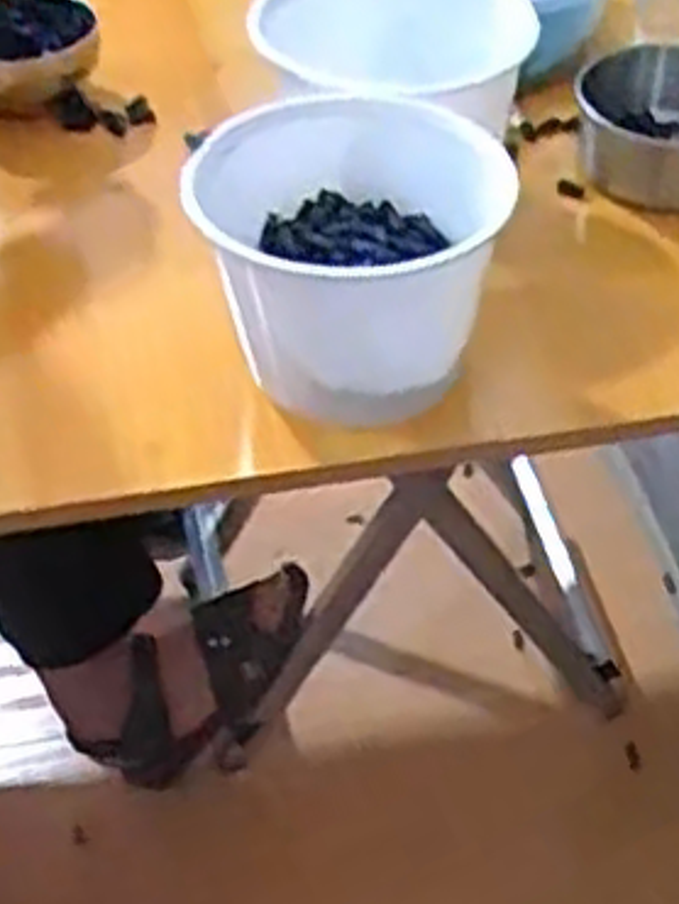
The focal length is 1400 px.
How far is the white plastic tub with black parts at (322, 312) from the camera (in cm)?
79.1
